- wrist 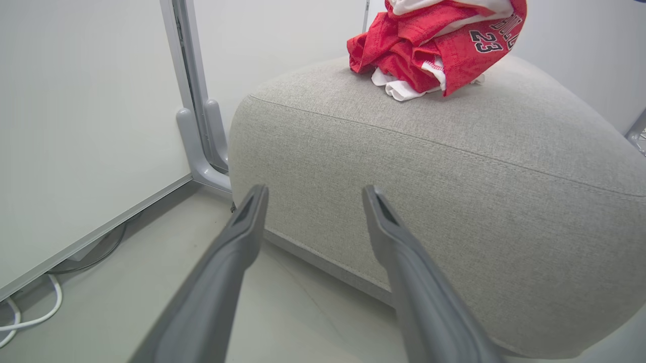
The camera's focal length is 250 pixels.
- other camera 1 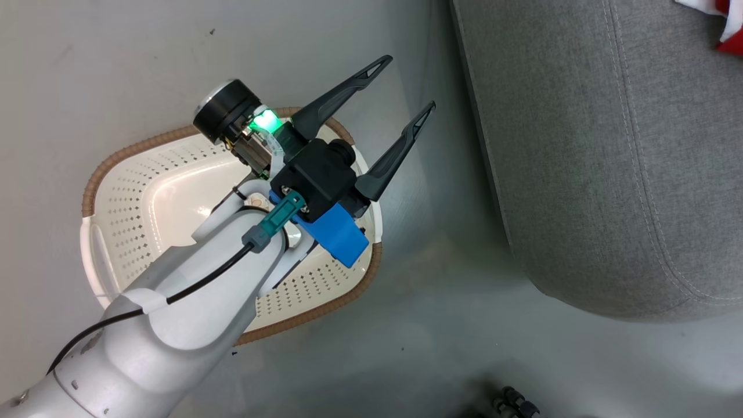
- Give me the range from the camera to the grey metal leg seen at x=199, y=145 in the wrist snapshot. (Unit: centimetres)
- Roughly 61.3 centimeters.
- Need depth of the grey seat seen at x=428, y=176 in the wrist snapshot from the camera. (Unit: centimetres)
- Roughly 25.4 centimeters.
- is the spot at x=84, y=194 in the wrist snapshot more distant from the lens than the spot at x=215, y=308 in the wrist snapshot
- Yes.
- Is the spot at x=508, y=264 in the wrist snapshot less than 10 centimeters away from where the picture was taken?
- No.
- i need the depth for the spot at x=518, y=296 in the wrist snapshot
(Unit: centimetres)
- Roughly 24.7 centimeters.
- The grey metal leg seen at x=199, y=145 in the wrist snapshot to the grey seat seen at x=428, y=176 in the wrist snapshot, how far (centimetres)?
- Roughly 55.6 centimeters.
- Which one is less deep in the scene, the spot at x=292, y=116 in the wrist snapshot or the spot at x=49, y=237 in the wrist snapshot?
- The spot at x=292, y=116 in the wrist snapshot.
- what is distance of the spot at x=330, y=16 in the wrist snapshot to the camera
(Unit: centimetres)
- Roughly 100.8 centimeters.
